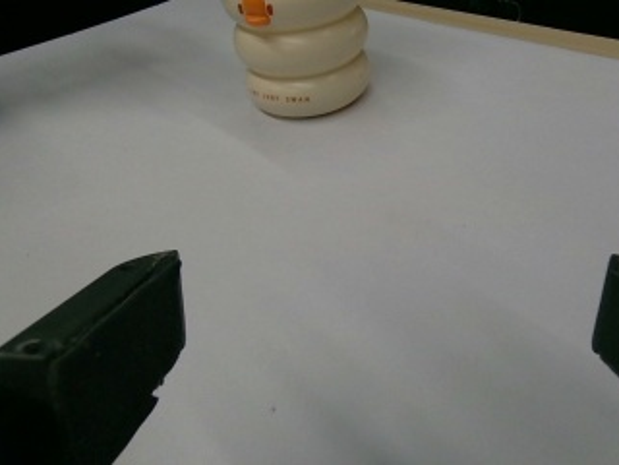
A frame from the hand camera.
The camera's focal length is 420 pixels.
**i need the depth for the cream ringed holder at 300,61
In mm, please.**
293

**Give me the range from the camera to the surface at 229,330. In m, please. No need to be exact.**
0.20

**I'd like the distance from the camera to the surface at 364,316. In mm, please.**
192

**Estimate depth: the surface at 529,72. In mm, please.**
330

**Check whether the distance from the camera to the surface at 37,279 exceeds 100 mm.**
yes

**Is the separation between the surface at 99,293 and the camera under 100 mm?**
yes

